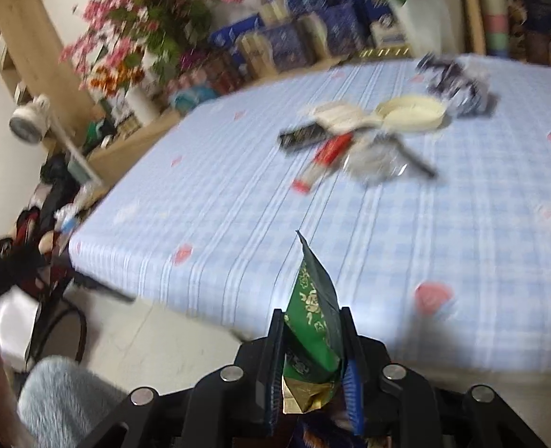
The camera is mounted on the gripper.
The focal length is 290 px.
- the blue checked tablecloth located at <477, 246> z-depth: 18.0cm
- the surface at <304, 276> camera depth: 10.8cm
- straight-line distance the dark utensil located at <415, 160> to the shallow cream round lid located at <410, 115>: 10.6cm
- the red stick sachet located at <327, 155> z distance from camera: 30.4cm
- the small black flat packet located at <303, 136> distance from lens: 37.1cm
